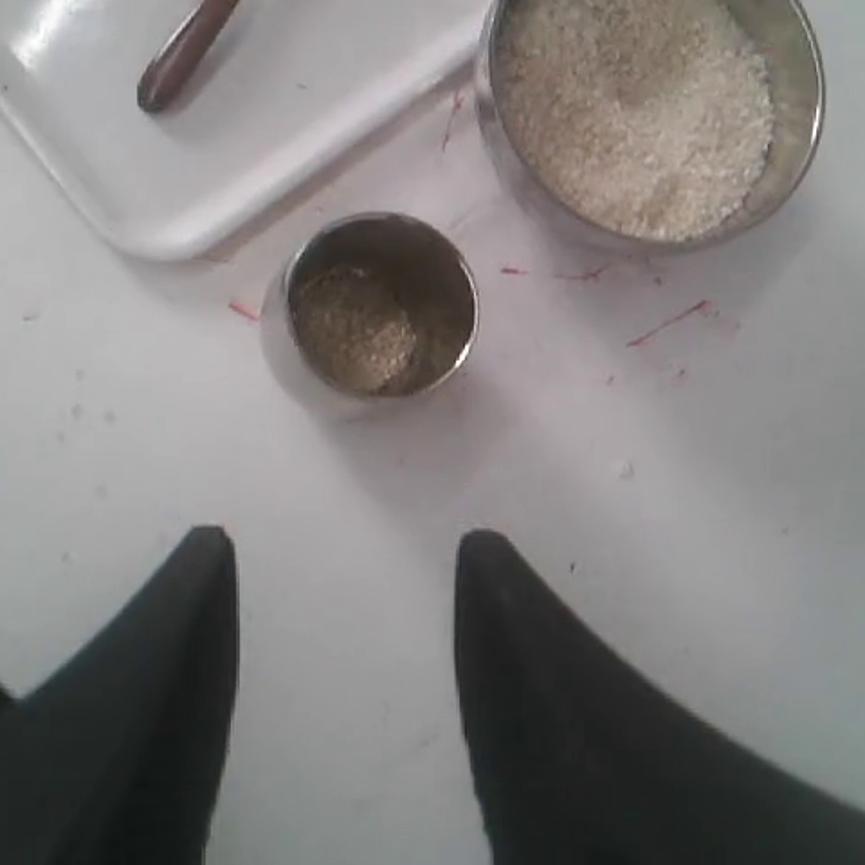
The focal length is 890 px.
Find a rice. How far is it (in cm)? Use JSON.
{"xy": [635, 100], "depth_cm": 37.2}
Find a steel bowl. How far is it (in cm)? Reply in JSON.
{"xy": [779, 27], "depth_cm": 37.0}
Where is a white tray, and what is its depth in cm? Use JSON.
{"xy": [303, 76], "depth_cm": 40.2}
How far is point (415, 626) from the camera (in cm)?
37.5
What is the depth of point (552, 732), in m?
0.075
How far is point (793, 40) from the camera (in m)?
0.368
